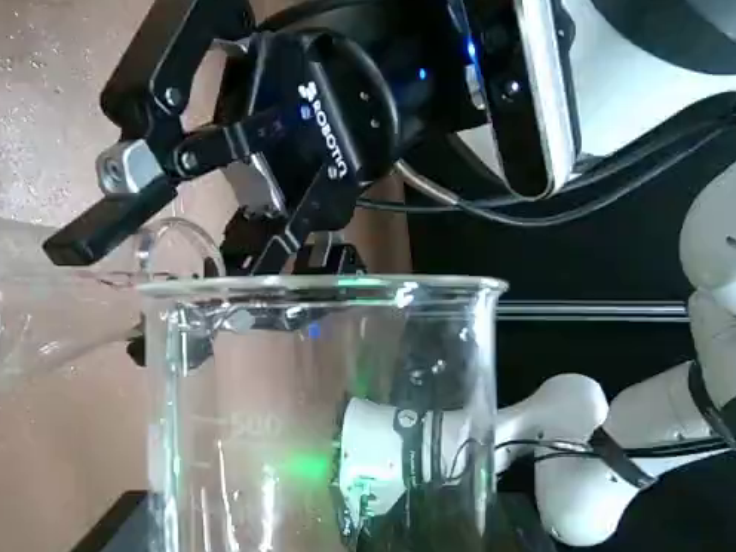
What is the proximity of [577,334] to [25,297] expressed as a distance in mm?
1334

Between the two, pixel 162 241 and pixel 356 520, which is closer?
pixel 356 520

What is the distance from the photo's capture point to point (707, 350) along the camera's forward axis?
1.792ft

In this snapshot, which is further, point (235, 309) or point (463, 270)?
point (463, 270)

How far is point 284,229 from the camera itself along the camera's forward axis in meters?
0.221

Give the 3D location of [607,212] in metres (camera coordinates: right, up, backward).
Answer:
(0.549, 0.143, -1.337)

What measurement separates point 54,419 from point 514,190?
289 mm

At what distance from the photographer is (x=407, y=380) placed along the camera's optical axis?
11.9 cm

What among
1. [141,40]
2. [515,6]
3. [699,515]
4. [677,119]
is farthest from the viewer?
[699,515]

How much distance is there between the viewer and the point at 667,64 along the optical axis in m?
0.284

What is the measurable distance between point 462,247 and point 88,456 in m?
1.203

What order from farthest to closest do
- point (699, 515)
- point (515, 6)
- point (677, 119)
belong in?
point (699, 515) → point (677, 119) → point (515, 6)

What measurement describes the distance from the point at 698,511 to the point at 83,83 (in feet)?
3.487

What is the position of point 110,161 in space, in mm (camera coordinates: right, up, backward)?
(-75, 33, -168)

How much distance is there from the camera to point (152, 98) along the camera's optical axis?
6.65 inches

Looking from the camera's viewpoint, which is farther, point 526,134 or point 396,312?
point 526,134

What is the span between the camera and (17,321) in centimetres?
31.0

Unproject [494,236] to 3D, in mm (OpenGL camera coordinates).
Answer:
(312, 95, -1435)

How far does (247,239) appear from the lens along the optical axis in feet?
0.741

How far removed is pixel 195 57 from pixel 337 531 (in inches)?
5.77

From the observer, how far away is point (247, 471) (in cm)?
11.6

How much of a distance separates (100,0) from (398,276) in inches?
14.58

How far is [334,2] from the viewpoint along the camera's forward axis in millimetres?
219
